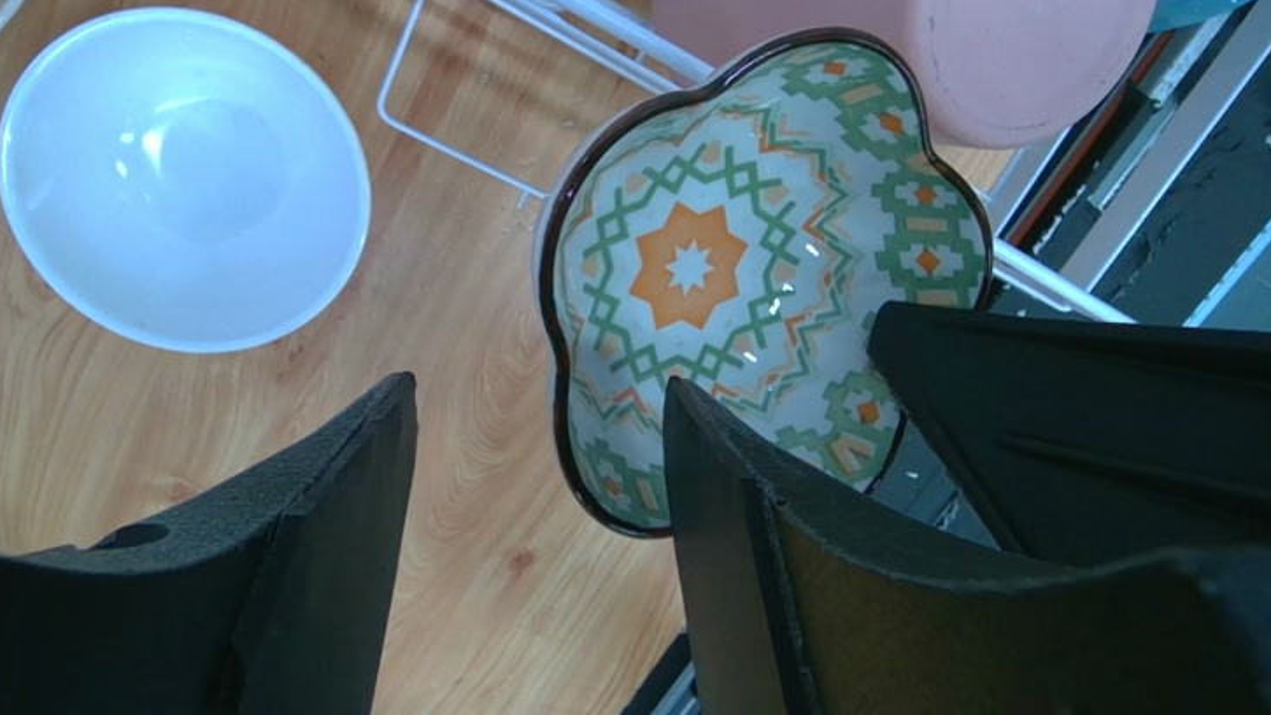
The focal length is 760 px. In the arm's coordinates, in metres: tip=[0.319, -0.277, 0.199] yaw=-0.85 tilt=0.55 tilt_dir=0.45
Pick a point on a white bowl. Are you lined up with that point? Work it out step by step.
White bowl: at (188, 197)
Going straight down, the gripper lands at: (539, 394)
Offset right in the image: about -0.112 m
Offset up in the image: about 0.005 m
Image right, in the arm's axes = (cos(yaw), sin(yaw)) = (cos(-0.85), sin(-0.85)) = (0.660, -0.751)
Image up, in the arm's axes = (-sin(yaw), cos(yaw)) = (0.751, 0.660)
Move = offset right * image right + offset up * image up = -0.112 * (0.660, -0.751) + 0.005 * (0.751, 0.660) = (-0.070, 0.087) m
New position = tip + move = (0.319, -0.277) + (-0.070, 0.087) = (0.249, -0.190) m
Distance to move = sqrt((-0.070)^2 + 0.087^2) = 0.112 m
Lined up (within 0.02 m)? 0.112 >= 0.02, so no
